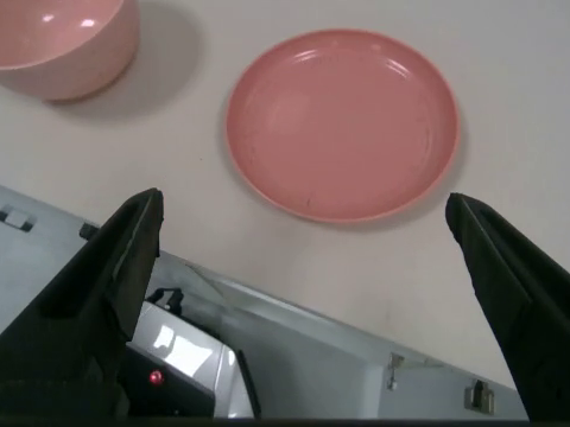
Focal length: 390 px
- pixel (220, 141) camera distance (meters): 0.315
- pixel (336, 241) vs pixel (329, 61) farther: pixel (329, 61)
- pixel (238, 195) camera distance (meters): 0.295
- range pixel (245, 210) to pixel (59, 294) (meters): 0.211
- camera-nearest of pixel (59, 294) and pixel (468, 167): pixel (59, 294)
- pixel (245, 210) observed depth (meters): 0.290
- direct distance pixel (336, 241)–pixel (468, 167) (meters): 0.121
